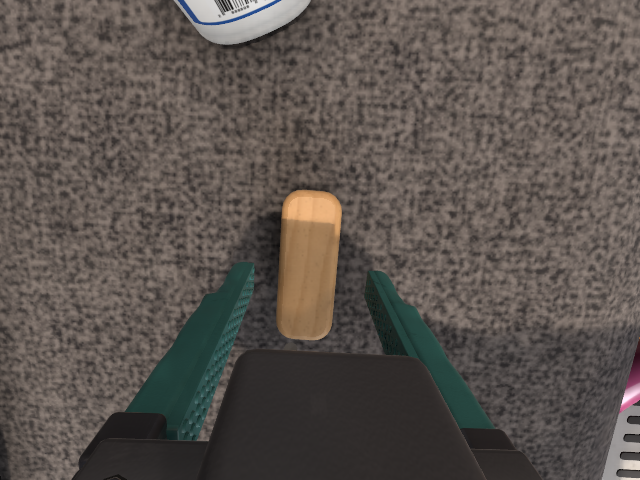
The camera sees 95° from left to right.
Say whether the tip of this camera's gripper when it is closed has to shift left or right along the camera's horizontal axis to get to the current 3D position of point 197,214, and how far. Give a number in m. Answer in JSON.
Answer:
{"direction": "left", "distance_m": 0.080}

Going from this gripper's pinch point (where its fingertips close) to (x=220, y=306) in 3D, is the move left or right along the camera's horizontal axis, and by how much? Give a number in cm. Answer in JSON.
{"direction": "left", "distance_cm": 3.4}

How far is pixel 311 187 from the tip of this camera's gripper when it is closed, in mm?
68

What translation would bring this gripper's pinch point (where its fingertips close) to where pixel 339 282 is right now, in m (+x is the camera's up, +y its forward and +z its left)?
(-0.008, 0.047, -0.019)

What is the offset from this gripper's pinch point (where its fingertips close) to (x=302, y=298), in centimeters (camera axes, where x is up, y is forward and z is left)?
(-1.3, 1.5, 0.5)

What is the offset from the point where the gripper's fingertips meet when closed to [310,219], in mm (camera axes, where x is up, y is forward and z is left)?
(35, 6, 0)

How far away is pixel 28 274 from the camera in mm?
215

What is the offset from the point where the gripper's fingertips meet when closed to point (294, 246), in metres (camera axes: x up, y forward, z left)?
(0.019, 0.009, 0.010)

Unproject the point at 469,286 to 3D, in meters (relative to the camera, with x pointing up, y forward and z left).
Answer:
(-0.034, 0.213, -0.108)

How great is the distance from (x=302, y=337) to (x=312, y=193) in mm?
90

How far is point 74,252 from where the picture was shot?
21.1cm

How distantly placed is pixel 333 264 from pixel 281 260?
0.032 metres

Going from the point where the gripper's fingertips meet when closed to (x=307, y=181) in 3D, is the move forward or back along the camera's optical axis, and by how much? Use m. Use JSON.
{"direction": "forward", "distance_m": 0.035}

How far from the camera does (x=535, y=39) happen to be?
7.30 inches

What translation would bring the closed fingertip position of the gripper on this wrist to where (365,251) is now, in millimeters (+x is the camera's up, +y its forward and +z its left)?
(14, 42, -38)

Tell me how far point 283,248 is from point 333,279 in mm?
36

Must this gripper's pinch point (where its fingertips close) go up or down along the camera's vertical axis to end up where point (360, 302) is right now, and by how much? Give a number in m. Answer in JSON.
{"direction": "down", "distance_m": 0.023}

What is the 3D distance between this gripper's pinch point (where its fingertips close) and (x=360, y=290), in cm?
6.1

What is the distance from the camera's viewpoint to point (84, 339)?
22.3 cm

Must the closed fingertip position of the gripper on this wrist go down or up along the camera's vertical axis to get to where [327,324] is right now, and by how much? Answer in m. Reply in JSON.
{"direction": "down", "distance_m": 0.030}
